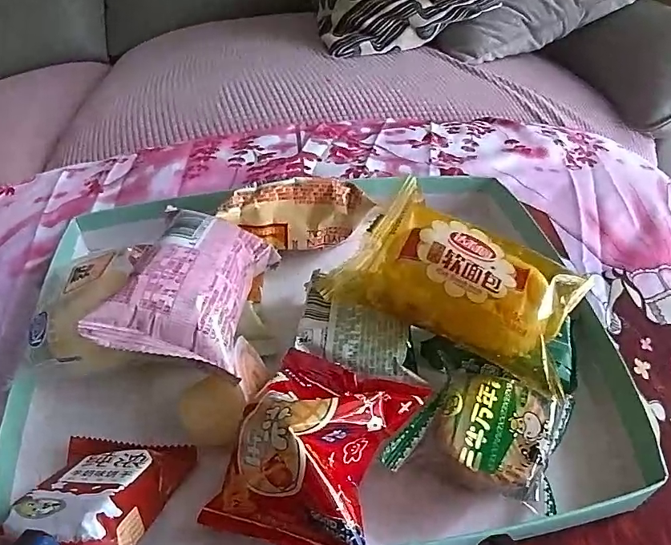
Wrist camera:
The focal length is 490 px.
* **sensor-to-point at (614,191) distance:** 39.5 cm
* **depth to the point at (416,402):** 17.3 cm
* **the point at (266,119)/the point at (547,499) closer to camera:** the point at (547,499)
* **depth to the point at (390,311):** 21.6 cm
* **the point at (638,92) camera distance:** 56.5 cm
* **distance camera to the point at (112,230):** 30.9 cm
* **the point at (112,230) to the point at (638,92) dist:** 67.0 cm
